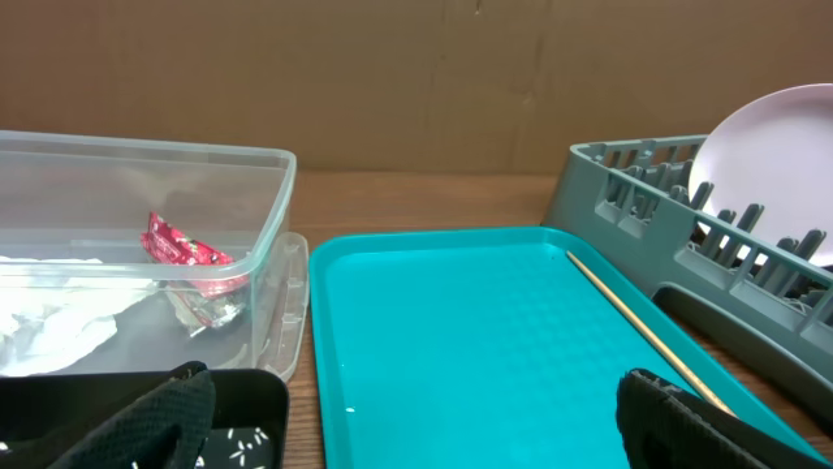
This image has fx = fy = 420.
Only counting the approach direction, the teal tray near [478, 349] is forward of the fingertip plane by 0.19 m.
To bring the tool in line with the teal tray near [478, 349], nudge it right.
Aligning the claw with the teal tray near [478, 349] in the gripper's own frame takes 0.05 m to the right and 0.15 m down.
